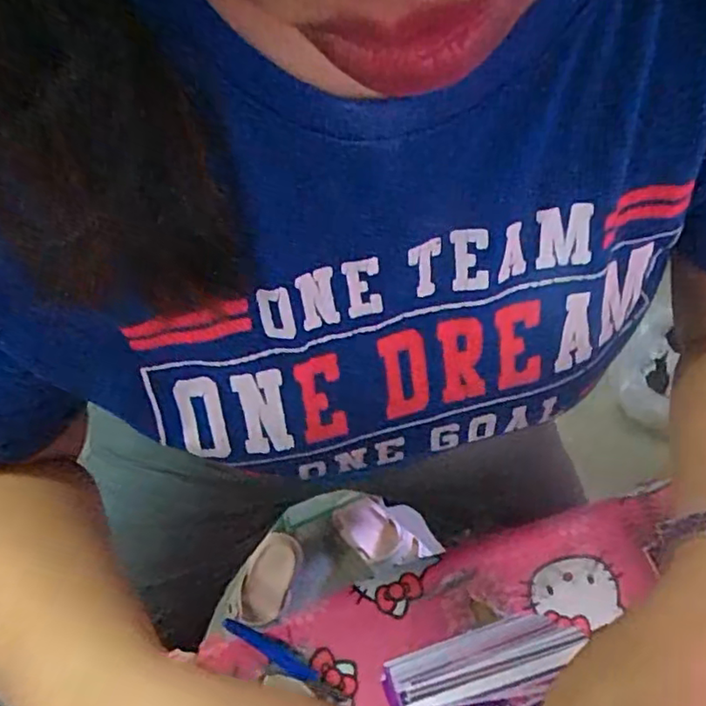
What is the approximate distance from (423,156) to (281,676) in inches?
18.56

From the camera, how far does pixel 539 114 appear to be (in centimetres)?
22.6

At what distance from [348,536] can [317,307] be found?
3.246ft

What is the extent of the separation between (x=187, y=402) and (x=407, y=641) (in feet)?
1.187

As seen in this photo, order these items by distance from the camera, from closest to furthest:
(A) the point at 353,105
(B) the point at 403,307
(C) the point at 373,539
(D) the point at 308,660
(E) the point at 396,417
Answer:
(A) the point at 353,105, (B) the point at 403,307, (E) the point at 396,417, (D) the point at 308,660, (C) the point at 373,539

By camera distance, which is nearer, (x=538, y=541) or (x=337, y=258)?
(x=337, y=258)

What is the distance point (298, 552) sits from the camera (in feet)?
3.694

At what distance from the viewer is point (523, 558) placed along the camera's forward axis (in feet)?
1.816

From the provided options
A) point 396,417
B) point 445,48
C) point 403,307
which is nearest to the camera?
point 445,48

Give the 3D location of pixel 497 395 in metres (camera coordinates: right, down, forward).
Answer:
(0.076, 0.022, 0.319)

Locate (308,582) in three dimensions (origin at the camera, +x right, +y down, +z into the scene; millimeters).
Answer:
(-87, 443, 1173)

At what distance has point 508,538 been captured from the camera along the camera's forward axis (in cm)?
56.7

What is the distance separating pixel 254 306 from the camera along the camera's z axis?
0.259 metres

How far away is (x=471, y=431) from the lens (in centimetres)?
34.0

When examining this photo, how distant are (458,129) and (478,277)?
70 mm

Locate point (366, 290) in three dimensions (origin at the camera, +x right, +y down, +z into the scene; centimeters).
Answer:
(0.6, -2.8, 27.0)

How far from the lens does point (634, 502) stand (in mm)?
562

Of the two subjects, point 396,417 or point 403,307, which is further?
point 396,417

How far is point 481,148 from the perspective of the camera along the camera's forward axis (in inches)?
9.15

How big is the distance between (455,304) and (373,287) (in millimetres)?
41

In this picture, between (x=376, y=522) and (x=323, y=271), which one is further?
(x=376, y=522)

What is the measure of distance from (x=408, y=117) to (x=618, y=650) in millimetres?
220

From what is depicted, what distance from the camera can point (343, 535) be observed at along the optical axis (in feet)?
3.901
